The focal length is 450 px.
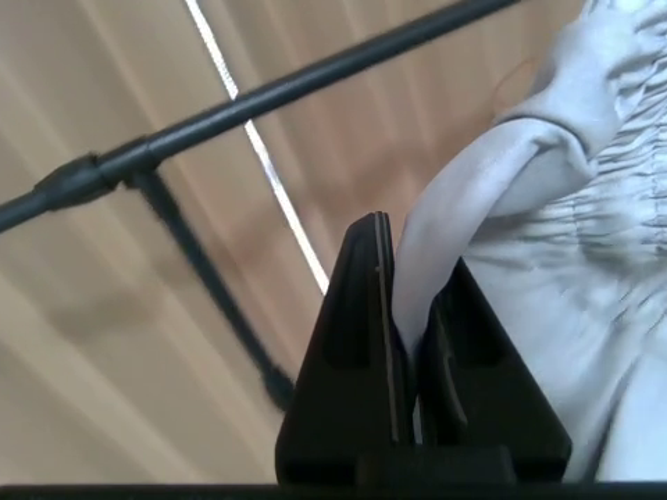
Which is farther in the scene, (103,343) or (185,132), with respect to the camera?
(103,343)

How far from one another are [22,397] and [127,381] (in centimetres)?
14.0

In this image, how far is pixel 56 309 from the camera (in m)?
0.61

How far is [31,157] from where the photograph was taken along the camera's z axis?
519mm

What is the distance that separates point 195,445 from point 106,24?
2.139 feet

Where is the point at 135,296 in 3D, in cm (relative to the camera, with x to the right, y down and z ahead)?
(-26.9, 6.3, 62.8)

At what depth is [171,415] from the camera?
74.5 centimetres

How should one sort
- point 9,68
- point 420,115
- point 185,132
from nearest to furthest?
point 185,132, point 9,68, point 420,115

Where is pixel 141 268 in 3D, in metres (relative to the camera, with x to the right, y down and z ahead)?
(-0.256, 0.025, 0.615)

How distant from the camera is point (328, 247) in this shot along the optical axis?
0.68 metres

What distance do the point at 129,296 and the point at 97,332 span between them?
0.08 m

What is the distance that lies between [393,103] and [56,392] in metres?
0.64

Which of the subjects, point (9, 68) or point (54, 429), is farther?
point (54, 429)

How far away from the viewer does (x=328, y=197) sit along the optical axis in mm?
646

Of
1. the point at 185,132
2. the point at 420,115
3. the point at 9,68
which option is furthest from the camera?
the point at 420,115

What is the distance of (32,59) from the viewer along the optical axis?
489mm

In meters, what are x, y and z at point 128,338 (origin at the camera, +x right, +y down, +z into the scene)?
(-0.292, 0.126, 0.660)

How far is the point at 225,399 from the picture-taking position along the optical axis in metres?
0.76

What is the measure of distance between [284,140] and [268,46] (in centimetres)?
11.3

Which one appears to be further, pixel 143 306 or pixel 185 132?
pixel 143 306

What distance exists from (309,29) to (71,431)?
0.68m

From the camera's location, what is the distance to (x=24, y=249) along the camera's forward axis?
0.57 meters

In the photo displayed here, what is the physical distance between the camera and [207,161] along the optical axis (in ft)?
1.88
